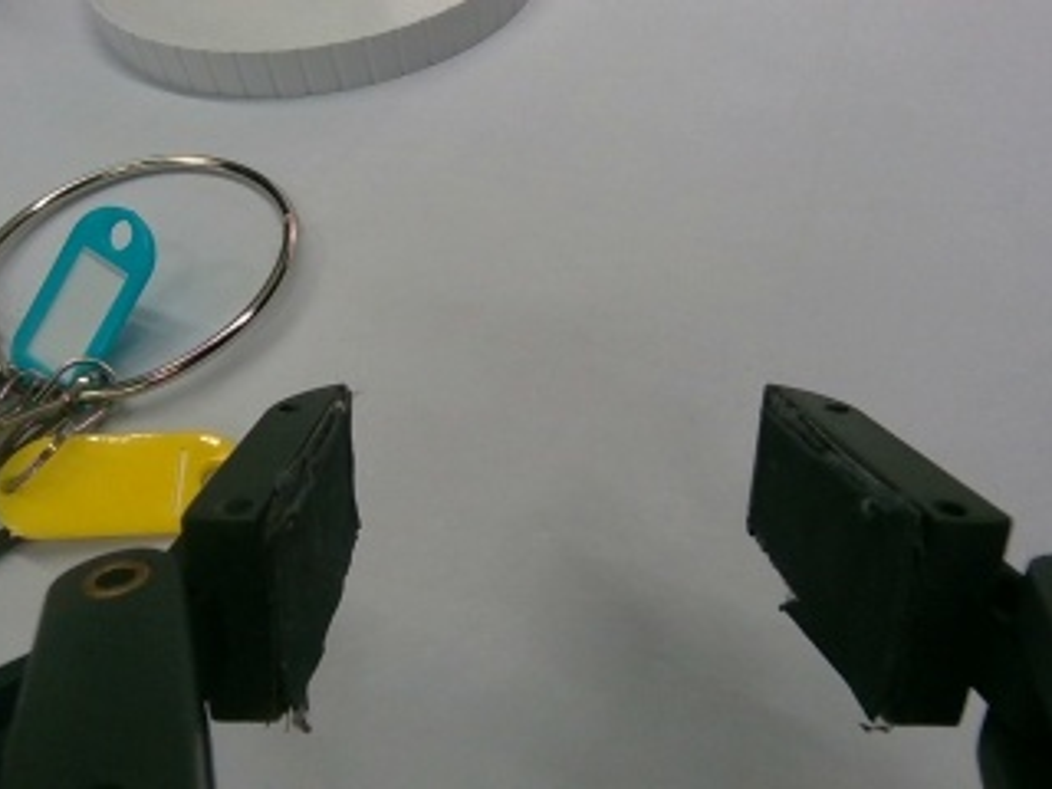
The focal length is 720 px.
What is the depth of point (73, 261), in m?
0.16
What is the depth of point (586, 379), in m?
0.16
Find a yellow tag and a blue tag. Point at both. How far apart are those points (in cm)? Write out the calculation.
Yellow tag: at (113, 484), depth ≈ 14.4 cm
Blue tag: at (93, 287), depth ≈ 16.3 cm
Gap across the image ≈ 4.5 cm
Depth gap = 16.3 - 14.4 = 1.9 cm
Total distance = sqrt(gap across the image^2 + depth gap^2) = sqrt(4.5^2 + 1.9^2) = 4.9 cm
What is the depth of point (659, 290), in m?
0.17
